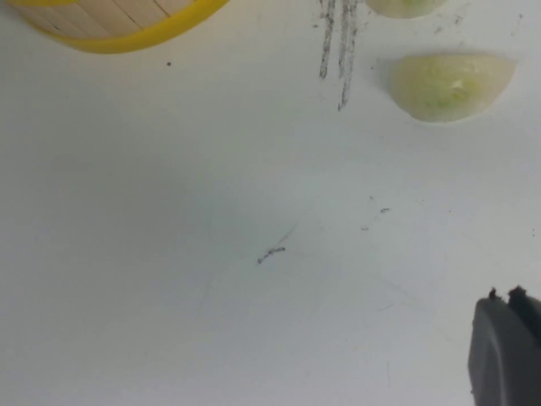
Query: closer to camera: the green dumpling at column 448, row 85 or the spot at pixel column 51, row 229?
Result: green dumpling at column 448, row 85
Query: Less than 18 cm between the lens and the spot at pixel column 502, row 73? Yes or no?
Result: no
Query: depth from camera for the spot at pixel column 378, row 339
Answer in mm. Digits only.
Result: 228
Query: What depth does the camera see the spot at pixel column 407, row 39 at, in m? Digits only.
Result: 0.252
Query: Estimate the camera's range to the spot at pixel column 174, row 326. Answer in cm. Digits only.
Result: 26.6
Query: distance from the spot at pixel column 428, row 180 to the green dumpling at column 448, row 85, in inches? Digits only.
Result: 1.7
